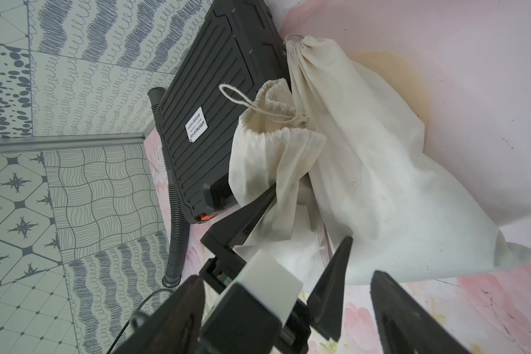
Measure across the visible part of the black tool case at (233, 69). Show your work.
Actual size: about 38.6 cm
Endpoints: (180, 194), (263, 1)
Size in the image = sqrt((263 - 180)^2 + (194 - 1)^2) = 210 px
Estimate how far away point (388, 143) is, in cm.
18.4
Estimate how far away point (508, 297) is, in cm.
22.2
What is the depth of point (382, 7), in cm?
26.1
